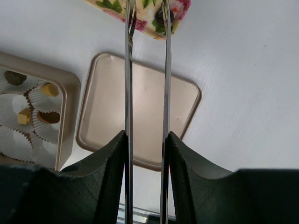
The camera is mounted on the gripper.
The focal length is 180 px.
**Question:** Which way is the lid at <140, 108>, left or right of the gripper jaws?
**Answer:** left

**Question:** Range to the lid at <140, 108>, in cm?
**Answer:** 32.0

